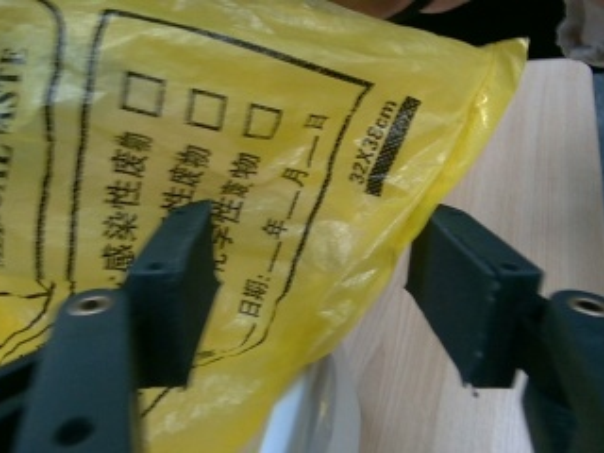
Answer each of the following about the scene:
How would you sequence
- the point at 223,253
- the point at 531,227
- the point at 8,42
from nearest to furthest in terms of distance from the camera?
the point at 8,42 → the point at 223,253 → the point at 531,227

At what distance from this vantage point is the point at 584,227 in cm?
28.2

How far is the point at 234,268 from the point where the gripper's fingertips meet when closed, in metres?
0.03

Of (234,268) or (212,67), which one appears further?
(234,268)

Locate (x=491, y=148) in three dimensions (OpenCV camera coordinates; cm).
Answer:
(15.9, -6.6, 35.1)

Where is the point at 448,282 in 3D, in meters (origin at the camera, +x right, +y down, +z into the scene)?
(0.031, 0.012, 0.089)

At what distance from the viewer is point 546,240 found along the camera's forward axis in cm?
28.2

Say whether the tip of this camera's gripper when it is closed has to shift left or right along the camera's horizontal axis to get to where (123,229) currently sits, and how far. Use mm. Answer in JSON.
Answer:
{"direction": "left", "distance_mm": 55}

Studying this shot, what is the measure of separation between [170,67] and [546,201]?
0.29 meters

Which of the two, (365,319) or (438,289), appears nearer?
(438,289)

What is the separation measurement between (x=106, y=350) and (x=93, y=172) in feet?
0.20

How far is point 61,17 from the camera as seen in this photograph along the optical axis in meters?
0.09

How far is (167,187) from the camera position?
110 millimetres

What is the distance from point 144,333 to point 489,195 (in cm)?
30.1

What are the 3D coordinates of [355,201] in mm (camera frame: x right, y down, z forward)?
(15, -7, 114)

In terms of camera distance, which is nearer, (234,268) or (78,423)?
(78,423)

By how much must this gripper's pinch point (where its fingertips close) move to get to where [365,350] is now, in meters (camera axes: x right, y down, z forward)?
(0.036, 0.071, 0.147)

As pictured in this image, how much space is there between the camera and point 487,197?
12.52 inches

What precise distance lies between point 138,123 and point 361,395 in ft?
0.67

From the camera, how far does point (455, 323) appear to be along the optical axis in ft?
0.29

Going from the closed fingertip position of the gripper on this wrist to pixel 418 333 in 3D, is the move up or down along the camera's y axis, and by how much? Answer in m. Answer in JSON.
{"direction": "down", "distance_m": 0.059}

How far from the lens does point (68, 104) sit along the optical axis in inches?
3.71

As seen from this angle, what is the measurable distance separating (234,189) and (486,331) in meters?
0.07

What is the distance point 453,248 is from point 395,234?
0.02 meters

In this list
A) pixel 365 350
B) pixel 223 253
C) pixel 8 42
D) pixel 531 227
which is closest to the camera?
pixel 8 42

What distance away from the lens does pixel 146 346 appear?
7.8 cm

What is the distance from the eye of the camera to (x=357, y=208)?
11.4 centimetres
